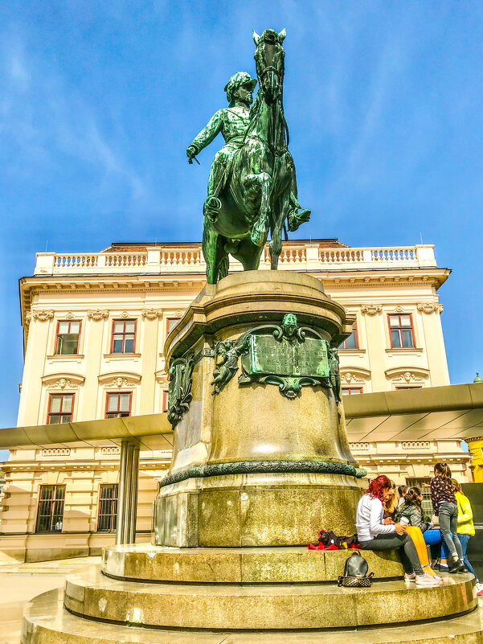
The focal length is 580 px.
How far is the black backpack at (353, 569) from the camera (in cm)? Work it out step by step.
Opposite edges: (355, 550), (355, 587)
Actual span ≈ 28.0 cm
Span in the image = 587 − 550 = 37 px
Depth = focal length × actual span ÷ span in the image = 580 × 28.0 ÷ 37 = 438.9 cm
